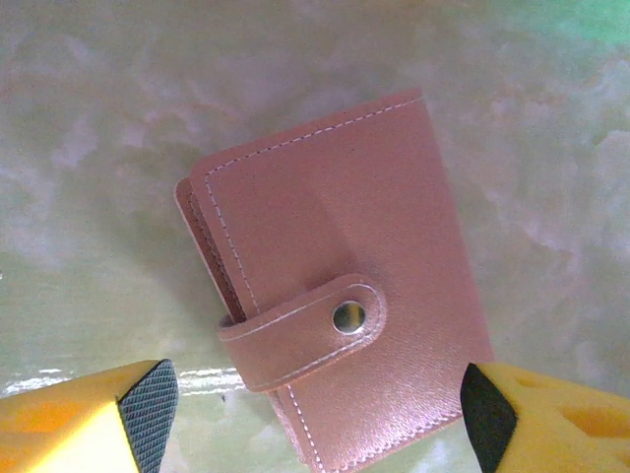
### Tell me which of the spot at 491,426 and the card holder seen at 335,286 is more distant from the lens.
the card holder seen at 335,286

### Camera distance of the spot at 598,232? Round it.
17 centimeters

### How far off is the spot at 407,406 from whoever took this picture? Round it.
12 centimeters

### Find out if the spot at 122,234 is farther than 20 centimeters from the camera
no

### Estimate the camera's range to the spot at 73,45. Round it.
10 centimeters

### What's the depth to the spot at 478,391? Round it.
9 centimeters

